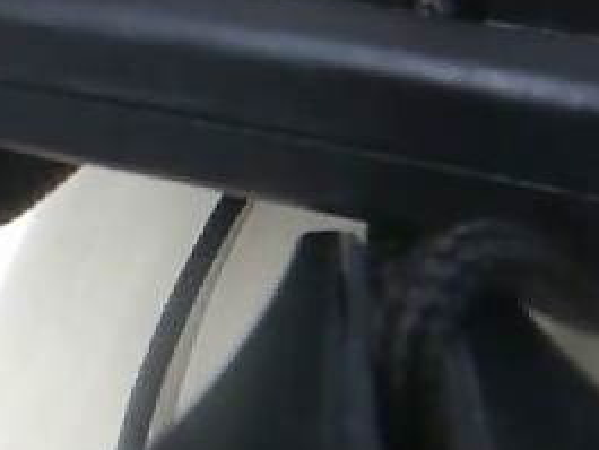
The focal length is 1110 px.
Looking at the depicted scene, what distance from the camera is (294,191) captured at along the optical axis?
0.383ft

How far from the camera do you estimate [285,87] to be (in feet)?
0.359

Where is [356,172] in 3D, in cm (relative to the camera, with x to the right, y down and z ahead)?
(0.6, -0.5, 11.2)

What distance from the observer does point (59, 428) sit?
11.16 inches

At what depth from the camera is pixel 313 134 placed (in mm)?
111

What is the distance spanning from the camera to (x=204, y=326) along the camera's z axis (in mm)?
280

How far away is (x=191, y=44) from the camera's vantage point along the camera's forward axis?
0.365ft

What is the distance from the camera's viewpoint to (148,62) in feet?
0.373

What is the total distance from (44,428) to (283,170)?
18.7cm

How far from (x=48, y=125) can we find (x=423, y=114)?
43 mm

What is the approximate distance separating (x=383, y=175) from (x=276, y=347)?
22 millimetres

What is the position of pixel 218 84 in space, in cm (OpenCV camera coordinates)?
(-0.8, -1.4, 11.2)

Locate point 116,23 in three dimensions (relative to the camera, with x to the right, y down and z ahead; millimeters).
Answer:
(-19, -21, 114)

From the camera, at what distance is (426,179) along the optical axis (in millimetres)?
109

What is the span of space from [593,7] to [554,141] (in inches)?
0.68

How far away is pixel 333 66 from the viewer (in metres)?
0.106

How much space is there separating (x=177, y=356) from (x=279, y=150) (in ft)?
0.565

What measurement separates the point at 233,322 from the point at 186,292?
0.051 feet
